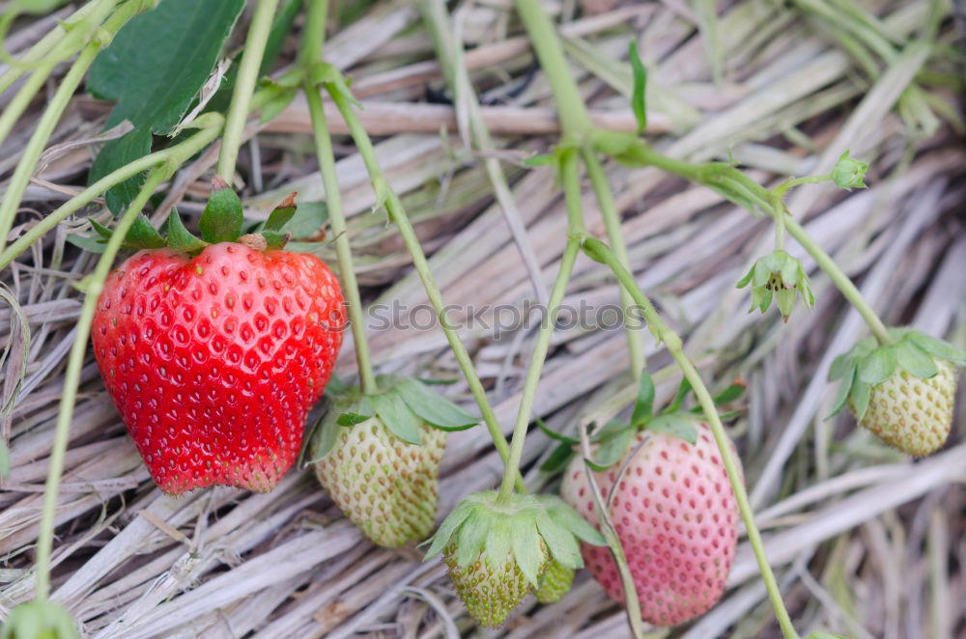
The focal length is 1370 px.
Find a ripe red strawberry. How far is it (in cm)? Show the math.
Pixel: (217, 359)
Opposite edges: (169, 492), (293, 208)
Span in pixels = √((293 − 169)² + (492 − 208)²) = 310 px
Actual span ≈ 4.5 cm
Depth = focal length × actual span ÷ span in pixels = 1370 × 4.5 ÷ 310 = 19.9 cm
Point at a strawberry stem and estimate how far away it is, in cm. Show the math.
Pixel: (417, 263)
Opposite edges: (313, 0), (525, 490)
Span in pixels = √((525 − 313)² + (490 − 0)²) = 534 px
Actual span ≈ 8.2 cm
Depth = focal length × actual span ÷ span in pixels = 1370 × 8.2 ÷ 534 = 21.0 cm
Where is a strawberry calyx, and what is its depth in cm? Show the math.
Pixel: (211, 226)
Opposite edges: (99, 237), (294, 214)
Span in pixels = √((294 − 99)² + (237 − 214)²) = 196 px
Actual span ≈ 2.8 cm
Depth = focal length × actual span ÷ span in pixels = 1370 × 2.8 ÷ 196 = 19.6 cm
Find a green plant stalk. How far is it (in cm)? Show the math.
Pixel: (82, 345)
Opposite edges: (36, 592), (202, 117)
Span in pixels = √((202 − 36)² + (592 − 117)²) = 503 px
Actual span ≈ 6.3 cm
Depth = focal length × actual span ÷ span in pixels = 1370 × 6.3 ÷ 503 = 17.2 cm
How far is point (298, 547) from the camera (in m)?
0.223
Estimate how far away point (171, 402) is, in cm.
19.8
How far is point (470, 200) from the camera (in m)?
0.249
